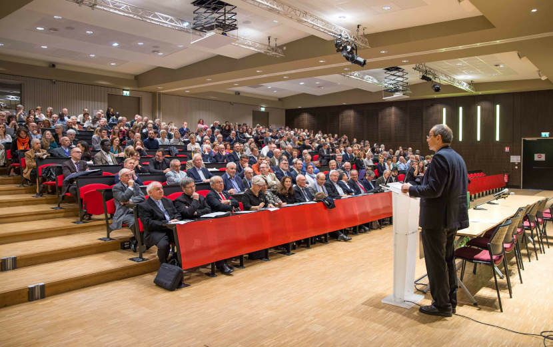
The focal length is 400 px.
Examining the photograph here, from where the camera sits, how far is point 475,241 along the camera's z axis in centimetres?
409

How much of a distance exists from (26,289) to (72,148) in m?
3.80

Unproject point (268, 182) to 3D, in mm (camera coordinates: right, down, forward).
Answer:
(-133, 156, 6902)

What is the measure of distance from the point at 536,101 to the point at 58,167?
15724 millimetres

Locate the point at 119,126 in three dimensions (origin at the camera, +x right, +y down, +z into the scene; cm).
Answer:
(-390, -117, 989)

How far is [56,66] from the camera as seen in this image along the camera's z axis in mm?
12977

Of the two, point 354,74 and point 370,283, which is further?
point 354,74

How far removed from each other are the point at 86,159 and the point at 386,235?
5.38 m

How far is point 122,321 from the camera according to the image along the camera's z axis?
3.21 m

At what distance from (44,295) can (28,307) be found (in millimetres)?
239

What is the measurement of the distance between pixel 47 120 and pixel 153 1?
12.0 ft

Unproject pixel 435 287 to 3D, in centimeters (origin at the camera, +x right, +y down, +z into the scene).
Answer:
(128, 92, 321)

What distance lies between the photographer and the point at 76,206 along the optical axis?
6.07 meters

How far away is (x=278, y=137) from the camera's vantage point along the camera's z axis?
14.7 m

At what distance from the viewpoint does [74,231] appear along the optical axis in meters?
5.21

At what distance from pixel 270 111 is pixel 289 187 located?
47.3 feet

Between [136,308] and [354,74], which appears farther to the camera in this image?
[354,74]

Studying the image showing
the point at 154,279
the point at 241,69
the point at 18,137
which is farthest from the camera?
the point at 241,69

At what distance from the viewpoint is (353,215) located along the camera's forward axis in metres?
6.73

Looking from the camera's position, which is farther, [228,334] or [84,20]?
[84,20]

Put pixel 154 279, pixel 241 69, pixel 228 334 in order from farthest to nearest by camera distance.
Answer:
pixel 241 69
pixel 154 279
pixel 228 334

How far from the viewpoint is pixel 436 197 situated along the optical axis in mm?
3012

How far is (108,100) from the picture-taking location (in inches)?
576
